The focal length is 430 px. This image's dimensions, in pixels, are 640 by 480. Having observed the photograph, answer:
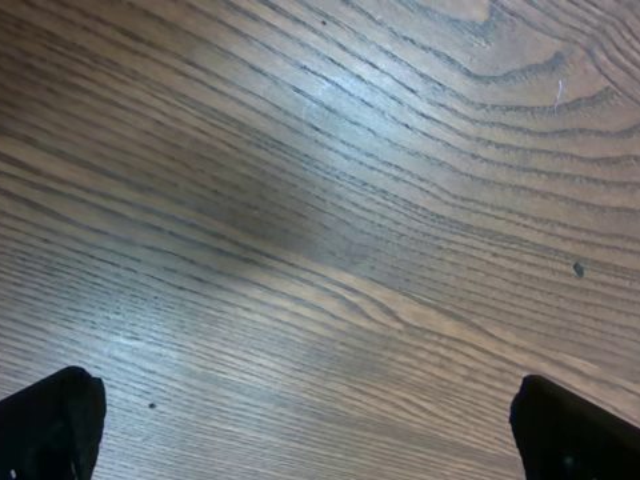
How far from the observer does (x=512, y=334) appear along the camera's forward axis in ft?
0.751

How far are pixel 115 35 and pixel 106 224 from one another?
0.229 feet

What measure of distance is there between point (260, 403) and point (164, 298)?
7.3 cm

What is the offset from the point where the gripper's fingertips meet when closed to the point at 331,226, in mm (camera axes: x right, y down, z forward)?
(9, -40, 93)

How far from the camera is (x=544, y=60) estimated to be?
7.14 inches

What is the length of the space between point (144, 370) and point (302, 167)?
4.57 inches

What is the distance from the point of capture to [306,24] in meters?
0.159

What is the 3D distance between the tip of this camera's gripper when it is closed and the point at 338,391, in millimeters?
133

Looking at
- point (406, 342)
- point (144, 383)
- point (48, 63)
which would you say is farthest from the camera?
point (406, 342)

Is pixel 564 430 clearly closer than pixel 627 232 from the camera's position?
Yes

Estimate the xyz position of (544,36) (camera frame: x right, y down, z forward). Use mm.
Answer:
(91, -83, 178)

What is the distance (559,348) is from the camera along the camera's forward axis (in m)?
0.239

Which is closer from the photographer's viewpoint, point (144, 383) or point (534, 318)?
point (144, 383)

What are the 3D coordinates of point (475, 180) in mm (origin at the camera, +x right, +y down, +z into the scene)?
(68, -26, 194)

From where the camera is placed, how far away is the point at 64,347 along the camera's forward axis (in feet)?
0.600

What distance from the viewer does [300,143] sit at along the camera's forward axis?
173 mm

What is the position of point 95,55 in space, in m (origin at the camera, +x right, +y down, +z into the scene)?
(-0.079, -0.065, 0.148)

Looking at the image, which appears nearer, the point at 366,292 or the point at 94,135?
the point at 94,135

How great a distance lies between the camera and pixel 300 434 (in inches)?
8.86

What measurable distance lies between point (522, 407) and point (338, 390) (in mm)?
136

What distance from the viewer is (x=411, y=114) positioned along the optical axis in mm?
178

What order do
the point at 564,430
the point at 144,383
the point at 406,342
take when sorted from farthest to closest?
the point at 406,342 → the point at 144,383 → the point at 564,430

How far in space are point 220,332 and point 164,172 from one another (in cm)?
7.6

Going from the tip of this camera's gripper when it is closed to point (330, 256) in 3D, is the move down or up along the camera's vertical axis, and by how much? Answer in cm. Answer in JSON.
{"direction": "up", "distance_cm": 2.7}

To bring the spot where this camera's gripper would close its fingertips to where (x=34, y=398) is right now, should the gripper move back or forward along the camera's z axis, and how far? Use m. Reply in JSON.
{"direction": "back", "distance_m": 0.020}

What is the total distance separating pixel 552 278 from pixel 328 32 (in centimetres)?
16.1

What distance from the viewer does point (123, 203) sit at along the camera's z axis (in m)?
0.167
